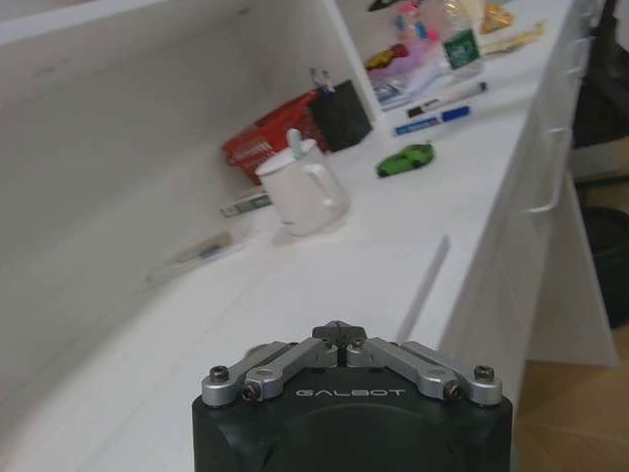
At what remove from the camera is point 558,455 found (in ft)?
2.911

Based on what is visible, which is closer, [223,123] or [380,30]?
[223,123]

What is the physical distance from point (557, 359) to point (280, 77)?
107.3cm

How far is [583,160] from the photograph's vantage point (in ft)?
5.358

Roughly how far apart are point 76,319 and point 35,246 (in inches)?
5.31

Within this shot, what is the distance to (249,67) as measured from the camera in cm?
100.7

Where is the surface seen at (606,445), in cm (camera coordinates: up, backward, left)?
(-46.5, -86.2, -64.8)

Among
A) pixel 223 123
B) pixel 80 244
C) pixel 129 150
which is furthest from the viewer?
pixel 223 123

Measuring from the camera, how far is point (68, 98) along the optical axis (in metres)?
0.658

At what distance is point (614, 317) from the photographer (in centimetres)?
107.7

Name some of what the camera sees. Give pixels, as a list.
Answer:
- black pen (444, 97)

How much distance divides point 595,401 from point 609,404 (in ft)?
0.091

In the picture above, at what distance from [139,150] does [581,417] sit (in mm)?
1160

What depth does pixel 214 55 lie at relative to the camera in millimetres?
913

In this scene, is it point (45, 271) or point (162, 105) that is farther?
point (162, 105)

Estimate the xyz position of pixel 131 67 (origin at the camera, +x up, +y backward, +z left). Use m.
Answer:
(0.315, -0.742, 0.344)

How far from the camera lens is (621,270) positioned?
1.001 meters

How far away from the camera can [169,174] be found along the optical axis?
78.5cm
